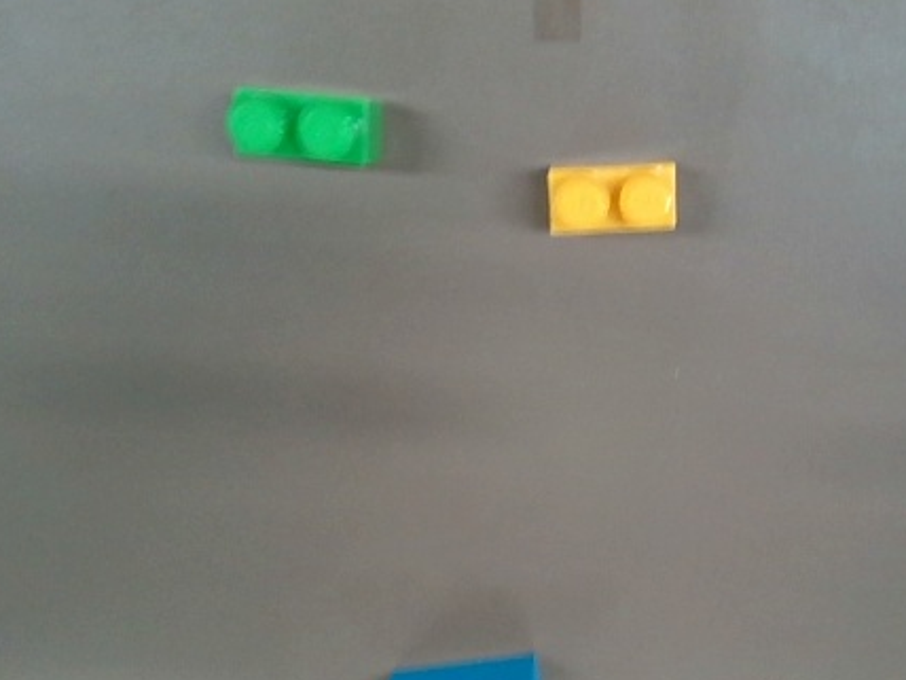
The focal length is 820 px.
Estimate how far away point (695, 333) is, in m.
0.463
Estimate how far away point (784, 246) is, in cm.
44.9
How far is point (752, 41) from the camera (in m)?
0.416
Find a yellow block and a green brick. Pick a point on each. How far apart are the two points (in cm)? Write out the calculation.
Yellow block: pixel (593, 198), depth ≈ 39.9 cm
Green brick: pixel (274, 123), depth ≈ 38.2 cm
Difference in the image plane ≈ 15.3 cm
Depth difference = 39.9 − 38.2 = 1.7 cm
Straight-line distance = √(difference in the image plane² + depth difference²) = √(15.3² + 1.7²) = 15.4 cm
